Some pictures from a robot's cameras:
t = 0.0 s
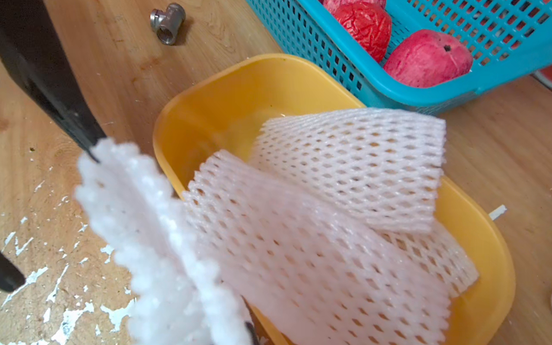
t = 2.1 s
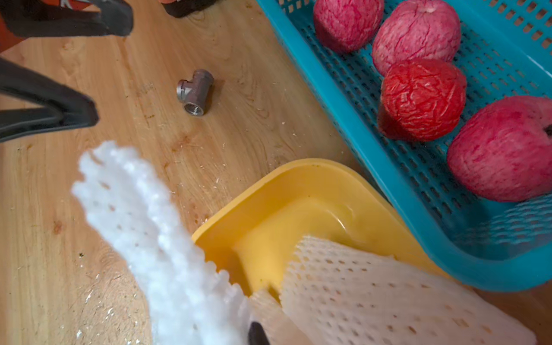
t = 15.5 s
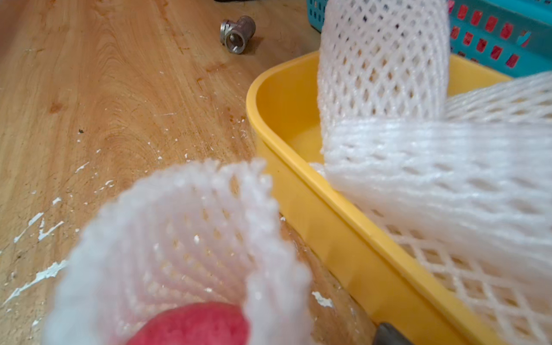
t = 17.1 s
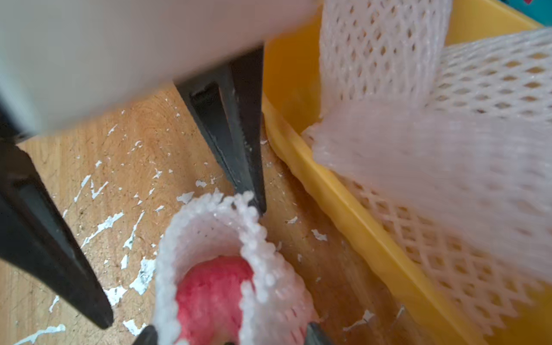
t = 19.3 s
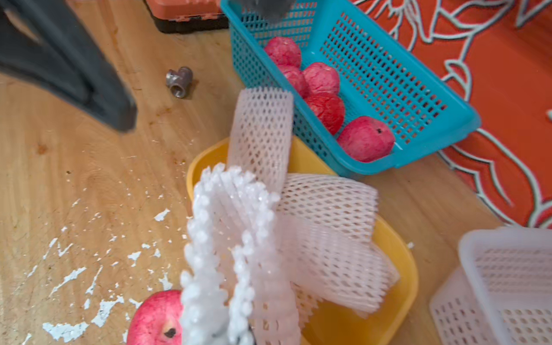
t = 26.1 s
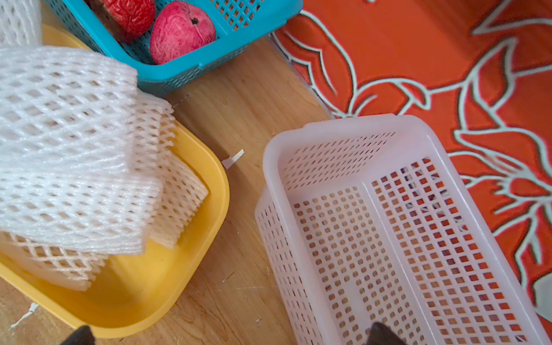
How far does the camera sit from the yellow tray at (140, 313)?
I'd say 20.5 cm.
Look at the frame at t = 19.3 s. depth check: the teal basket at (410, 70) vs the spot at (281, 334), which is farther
the teal basket at (410, 70)
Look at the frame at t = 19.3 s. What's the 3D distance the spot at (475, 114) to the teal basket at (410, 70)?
About 11.3 cm.
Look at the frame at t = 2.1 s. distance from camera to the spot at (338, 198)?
Roughly 26.8 cm.
